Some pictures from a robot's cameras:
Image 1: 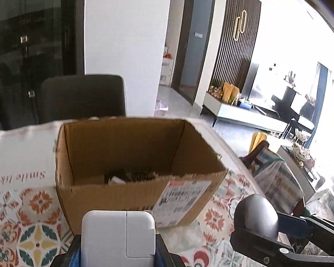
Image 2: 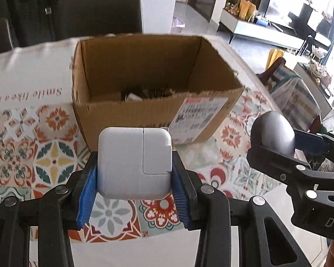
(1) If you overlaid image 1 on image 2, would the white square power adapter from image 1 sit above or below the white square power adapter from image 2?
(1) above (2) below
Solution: 2
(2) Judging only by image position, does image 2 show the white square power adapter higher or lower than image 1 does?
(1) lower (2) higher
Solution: 2
